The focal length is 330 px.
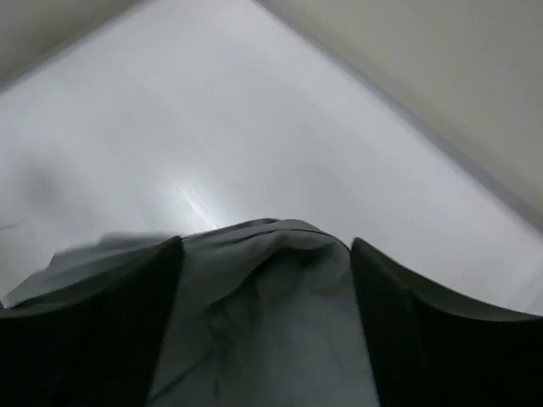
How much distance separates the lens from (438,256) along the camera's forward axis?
1.712ft

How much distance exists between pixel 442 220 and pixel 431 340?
0.530 meters

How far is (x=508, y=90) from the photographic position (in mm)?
430

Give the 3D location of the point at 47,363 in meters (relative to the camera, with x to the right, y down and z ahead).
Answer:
(-0.044, 0.031, 0.062)

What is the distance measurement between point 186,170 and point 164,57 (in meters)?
0.262

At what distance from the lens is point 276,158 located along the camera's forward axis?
0.584m

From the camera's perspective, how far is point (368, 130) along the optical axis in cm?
60.1

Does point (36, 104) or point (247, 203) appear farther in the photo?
point (36, 104)

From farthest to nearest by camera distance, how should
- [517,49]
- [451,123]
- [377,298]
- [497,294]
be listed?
[451,123]
[497,294]
[517,49]
[377,298]

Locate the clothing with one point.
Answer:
(271, 322)

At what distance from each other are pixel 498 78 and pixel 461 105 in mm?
78

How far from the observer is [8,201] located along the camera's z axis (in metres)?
0.569

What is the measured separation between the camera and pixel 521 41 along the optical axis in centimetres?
37.8

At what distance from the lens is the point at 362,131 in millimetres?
600

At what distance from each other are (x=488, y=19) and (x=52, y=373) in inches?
19.76

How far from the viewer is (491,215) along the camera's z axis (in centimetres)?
54.3

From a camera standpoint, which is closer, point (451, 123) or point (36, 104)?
point (451, 123)

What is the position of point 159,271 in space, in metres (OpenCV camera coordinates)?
(-0.043, 0.025, 0.118)
